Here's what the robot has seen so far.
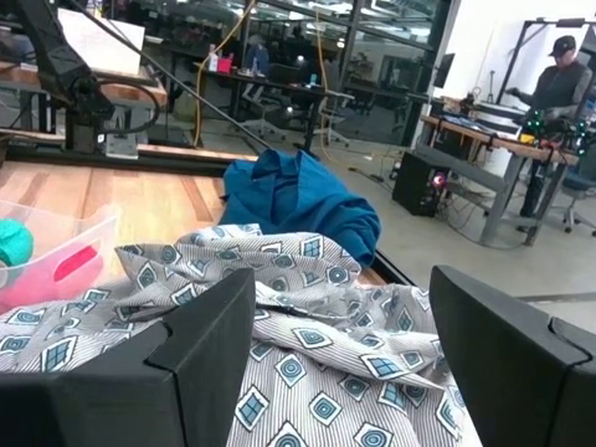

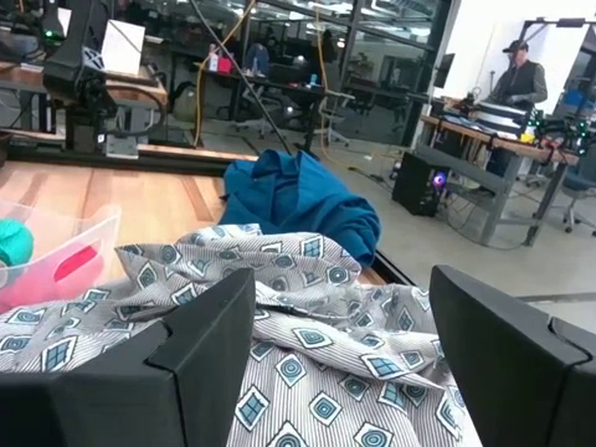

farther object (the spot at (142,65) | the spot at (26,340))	spot at (142,65)
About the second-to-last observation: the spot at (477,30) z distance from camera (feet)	12
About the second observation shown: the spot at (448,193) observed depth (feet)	11
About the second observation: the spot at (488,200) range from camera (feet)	11
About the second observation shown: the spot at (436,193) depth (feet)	11
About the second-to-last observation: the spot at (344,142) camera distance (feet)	17
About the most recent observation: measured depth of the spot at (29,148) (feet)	2
